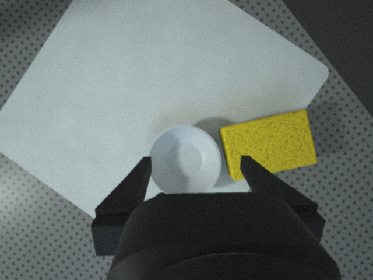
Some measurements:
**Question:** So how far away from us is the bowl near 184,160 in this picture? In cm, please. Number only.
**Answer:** 28.6

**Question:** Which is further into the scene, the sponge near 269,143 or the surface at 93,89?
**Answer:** surface at 93,89

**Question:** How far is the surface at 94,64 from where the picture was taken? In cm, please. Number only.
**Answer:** 29.4

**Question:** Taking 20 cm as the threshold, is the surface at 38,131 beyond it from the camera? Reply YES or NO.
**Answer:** YES

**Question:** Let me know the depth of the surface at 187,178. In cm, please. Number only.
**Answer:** 28.6

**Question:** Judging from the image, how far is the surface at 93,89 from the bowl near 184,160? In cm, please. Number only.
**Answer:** 16.5

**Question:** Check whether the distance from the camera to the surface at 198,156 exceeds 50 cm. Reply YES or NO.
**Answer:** NO

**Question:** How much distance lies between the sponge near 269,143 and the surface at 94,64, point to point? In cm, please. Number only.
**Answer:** 26.3

